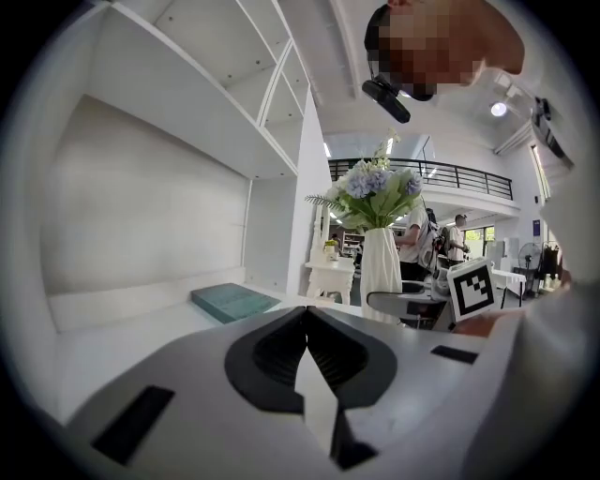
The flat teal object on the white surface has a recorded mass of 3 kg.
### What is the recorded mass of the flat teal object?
3 kg

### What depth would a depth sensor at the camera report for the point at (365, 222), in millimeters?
around 222 millimetres

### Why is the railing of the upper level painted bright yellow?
The railing is not bright yellow; it is dark in colour.

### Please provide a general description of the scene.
The view shows a dark gripper in the foreground, with white shelving and a flat teal object on the left. Flowers stand in a vase near the centre, and a person leans in at the upper right. Behind them is a bright indoor space with other people and a raised level bordered by a dark railing.

